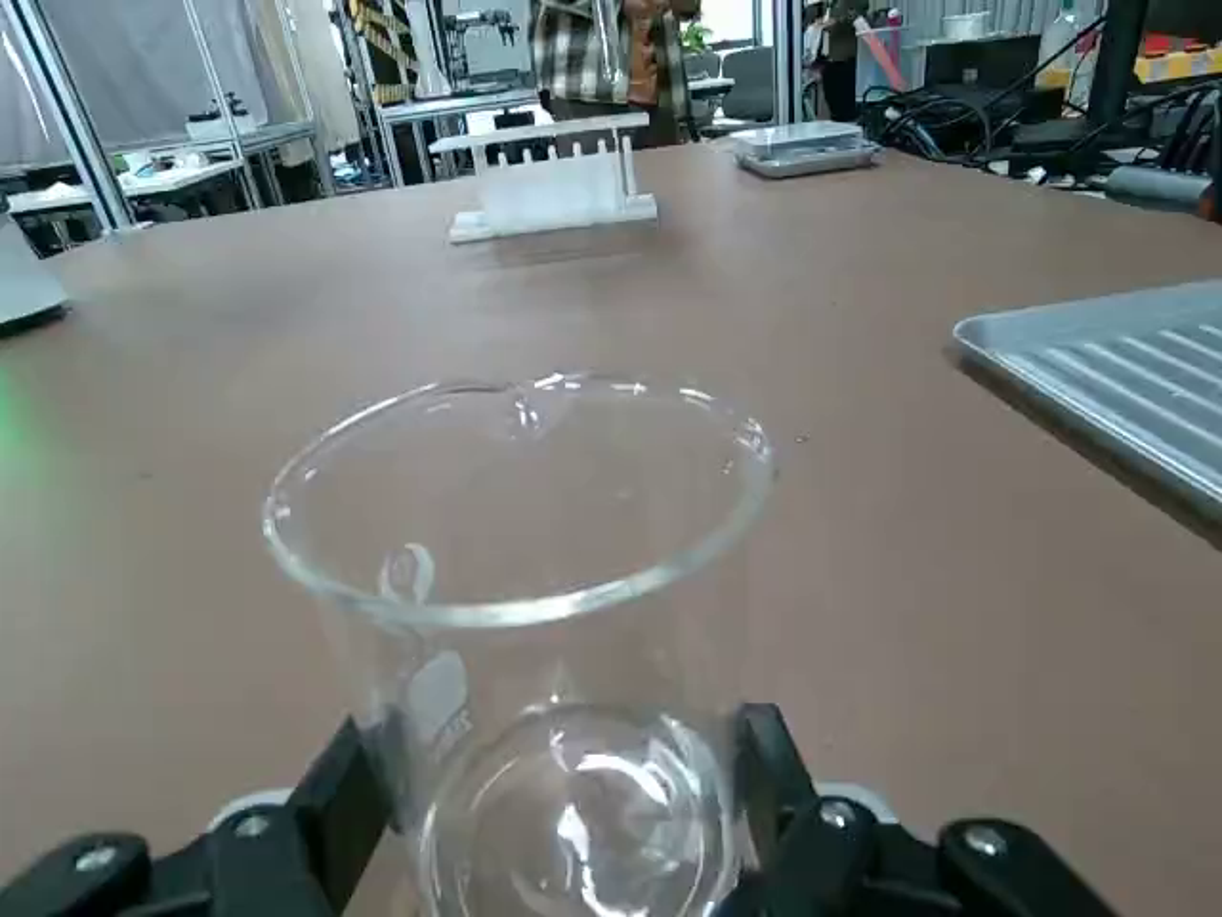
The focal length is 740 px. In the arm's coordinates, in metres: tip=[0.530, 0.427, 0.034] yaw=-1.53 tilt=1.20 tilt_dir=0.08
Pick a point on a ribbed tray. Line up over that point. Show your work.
Ribbed tray: pixel (1127, 363)
Where the gripper would land: (577, 743)
Offset right in the image ~ 0.245 m
Offset up in the image ~ 0.205 m
Image right, in the arm's axes = (cos(yaw), sin(yaw)) = (cos(-1.53), sin(-1.53)) = (0.041, -0.999)
Image up, in the arm's axes = (-sin(yaw), cos(yaw)) = (0.999, 0.041)
Move = offset right * image right + offset up * image up = 0.245 * (0.041, -0.999) + 0.205 * (0.999, 0.041) = (0.215, -0.236) m
Goal = tip + move = (0.530, 0.427) + (0.215, -0.236) = (0.745, 0.191) m
Length of the move = sqrt(0.215**2 + (-0.236)**2) = 0.319 m
Already lined up (within 0.02 m)? 0.319 >= 0.02, so no
